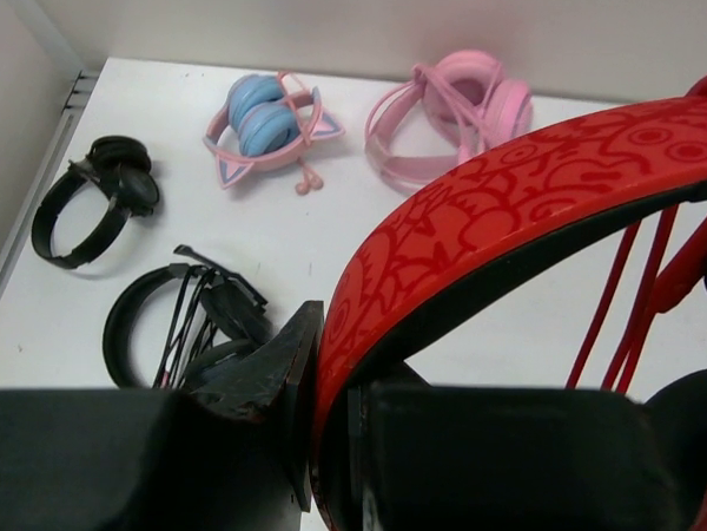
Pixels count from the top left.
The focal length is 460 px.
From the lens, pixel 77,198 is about 23.9 inches away.
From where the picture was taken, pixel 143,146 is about 23.2 inches away.
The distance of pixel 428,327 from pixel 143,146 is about 23.8 inches.
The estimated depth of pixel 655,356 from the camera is 20.9 inches.
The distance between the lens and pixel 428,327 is 3.2 inches.
